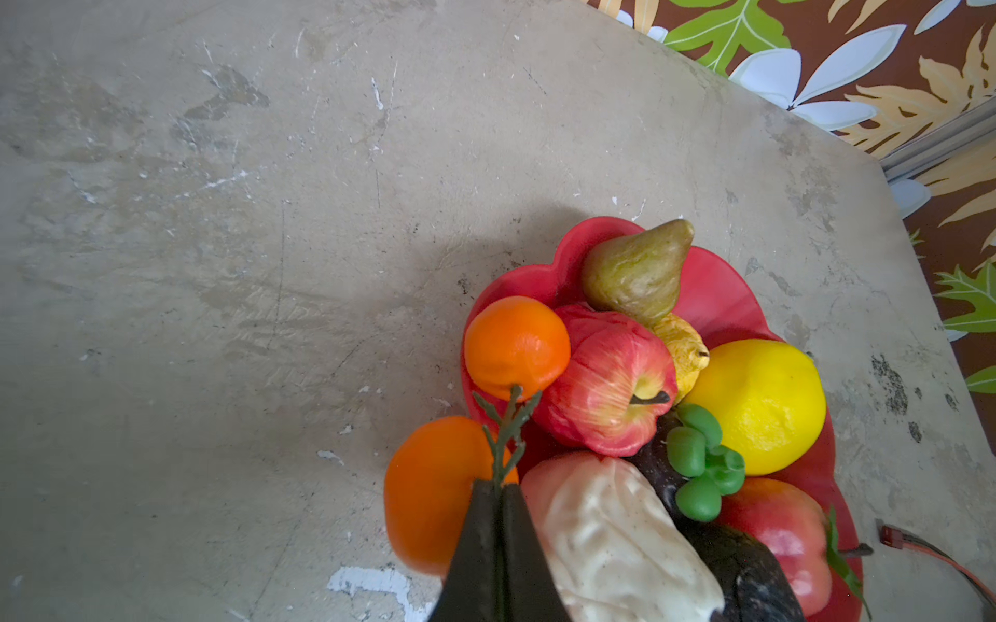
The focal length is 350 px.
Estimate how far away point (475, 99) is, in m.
0.273
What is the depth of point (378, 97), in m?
0.242
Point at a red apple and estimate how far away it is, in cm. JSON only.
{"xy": [620, 366], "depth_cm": 15.0}
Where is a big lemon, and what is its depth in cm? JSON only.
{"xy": [759, 387], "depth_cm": 19.4}
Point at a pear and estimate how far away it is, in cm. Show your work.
Location: (631, 270)
Endpoints: (588, 254), (680, 277)
Span in pixels = √((680 - 588)² + (277 - 254)²) = 95 px
Actual span ≈ 4.8 cm
Depth = focal length × actual span / span in pixels = 350 × 4.8 / 95 = 17.7 cm
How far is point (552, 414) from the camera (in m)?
0.157
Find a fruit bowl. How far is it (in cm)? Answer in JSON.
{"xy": [717, 303], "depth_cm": 24.1}
